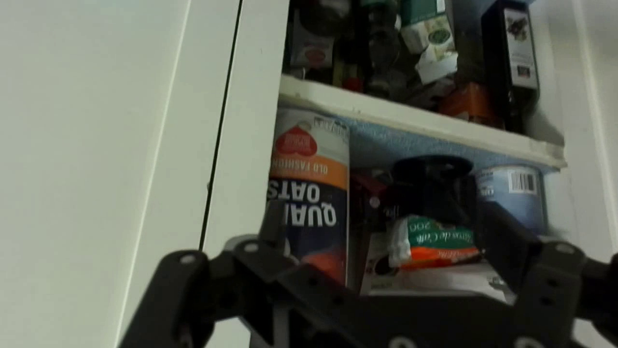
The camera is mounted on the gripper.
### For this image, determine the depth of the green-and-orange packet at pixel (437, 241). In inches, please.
I'd estimate 17.5in.

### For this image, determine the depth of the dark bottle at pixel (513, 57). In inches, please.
I'd estimate 22.1in.

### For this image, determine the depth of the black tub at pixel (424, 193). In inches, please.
I'd estimate 20.1in.

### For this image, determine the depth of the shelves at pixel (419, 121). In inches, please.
I'd estimate 16.0in.

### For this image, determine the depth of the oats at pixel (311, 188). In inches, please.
I'd estimate 14.2in.

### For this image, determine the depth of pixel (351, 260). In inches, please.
I'd estimate 25.1in.

